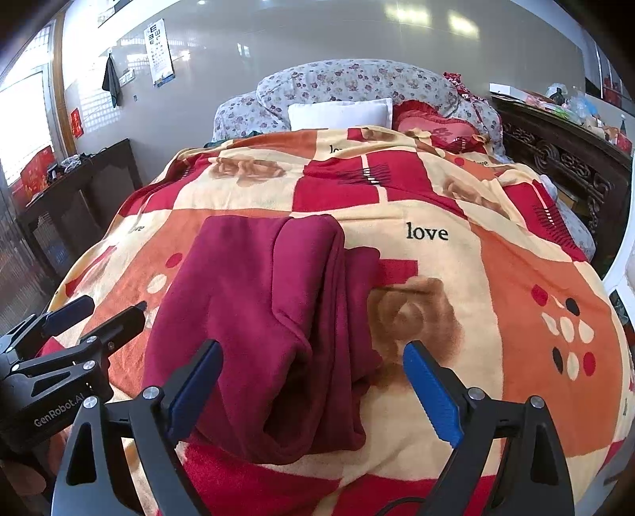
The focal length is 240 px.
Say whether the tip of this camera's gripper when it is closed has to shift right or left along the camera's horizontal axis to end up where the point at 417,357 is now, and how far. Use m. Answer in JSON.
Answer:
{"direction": "right", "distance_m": 0.044}

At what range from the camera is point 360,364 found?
0.544 feet

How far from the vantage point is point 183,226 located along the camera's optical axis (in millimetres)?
383

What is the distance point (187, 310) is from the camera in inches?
7.62

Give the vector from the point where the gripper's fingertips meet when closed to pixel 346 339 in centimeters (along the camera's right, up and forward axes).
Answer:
(2.2, -0.9, 3.4)

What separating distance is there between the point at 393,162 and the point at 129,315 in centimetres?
49.6

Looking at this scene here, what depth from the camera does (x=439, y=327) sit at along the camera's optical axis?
209 mm

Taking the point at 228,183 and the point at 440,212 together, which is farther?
the point at 228,183

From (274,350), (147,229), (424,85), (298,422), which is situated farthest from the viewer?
(424,85)

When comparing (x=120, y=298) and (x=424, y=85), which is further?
(x=424, y=85)

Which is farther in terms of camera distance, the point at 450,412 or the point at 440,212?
the point at 440,212

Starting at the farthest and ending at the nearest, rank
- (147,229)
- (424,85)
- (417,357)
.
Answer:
1. (424,85)
2. (147,229)
3. (417,357)

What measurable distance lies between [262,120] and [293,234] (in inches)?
35.83

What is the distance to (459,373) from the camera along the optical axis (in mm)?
171

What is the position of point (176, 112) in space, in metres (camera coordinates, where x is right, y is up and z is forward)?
(-0.868, 1.029, 1.116)

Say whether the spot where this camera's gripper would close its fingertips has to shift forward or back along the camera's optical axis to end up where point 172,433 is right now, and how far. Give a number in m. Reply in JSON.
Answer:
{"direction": "back", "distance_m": 0.074}

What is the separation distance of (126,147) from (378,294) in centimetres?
200.3

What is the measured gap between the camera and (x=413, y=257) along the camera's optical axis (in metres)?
0.27

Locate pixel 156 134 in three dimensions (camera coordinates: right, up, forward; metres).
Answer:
(-1.071, 0.957, 1.219)

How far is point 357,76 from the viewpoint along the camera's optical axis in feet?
2.42

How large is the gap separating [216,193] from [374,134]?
16.39 inches

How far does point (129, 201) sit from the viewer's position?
0.49 metres

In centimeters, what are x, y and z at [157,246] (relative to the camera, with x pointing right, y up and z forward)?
(-26.5, 4.7, 35.4)

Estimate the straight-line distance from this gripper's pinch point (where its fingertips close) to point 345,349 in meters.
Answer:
0.04

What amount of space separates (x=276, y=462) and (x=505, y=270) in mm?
324

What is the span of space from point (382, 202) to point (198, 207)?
32.0cm

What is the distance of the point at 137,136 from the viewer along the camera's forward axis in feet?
4.00
